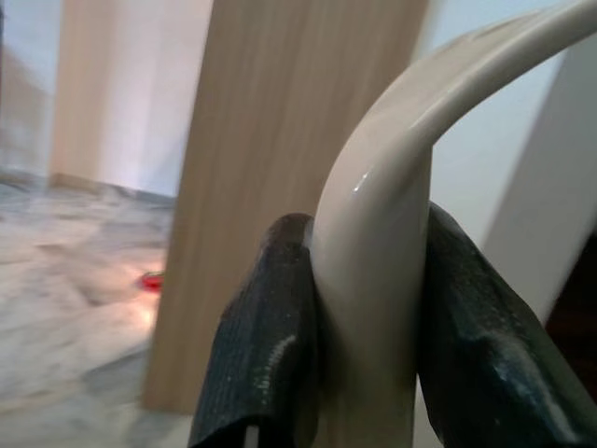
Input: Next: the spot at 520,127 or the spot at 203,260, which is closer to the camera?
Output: The spot at 520,127.
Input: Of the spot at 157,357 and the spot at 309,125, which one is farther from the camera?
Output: The spot at 157,357.
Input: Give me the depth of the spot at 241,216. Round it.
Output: Approximately 84 centimetres.
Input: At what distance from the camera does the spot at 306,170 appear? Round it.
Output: Approximately 82 centimetres.
